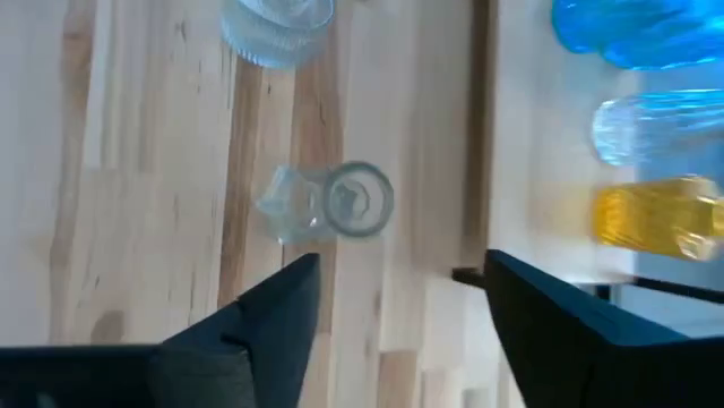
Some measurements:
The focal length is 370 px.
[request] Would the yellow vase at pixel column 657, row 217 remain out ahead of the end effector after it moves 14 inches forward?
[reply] no
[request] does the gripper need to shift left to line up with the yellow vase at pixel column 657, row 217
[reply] no
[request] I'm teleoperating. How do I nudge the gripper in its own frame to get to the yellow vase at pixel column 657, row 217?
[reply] 9.3 inches right, 2.5 inches down, 7.5 inches forward
